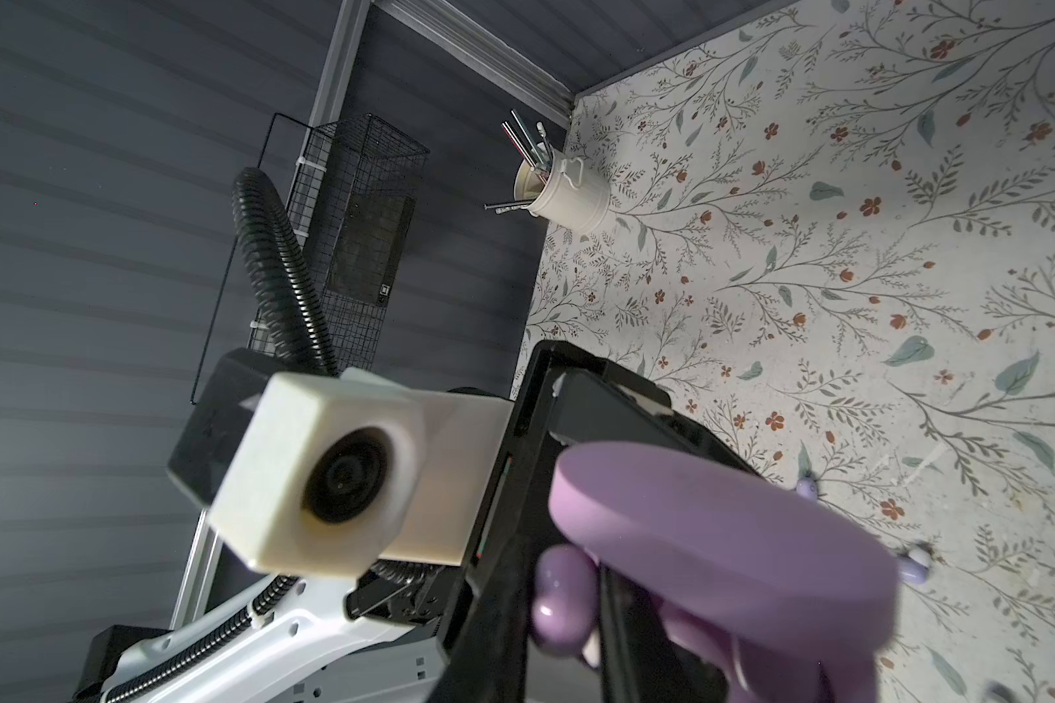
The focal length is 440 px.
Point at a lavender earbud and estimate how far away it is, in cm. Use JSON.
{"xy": [562, 594], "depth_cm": 7.5}
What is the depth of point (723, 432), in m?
0.453
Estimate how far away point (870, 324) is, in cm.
37.3
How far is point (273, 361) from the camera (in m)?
0.099
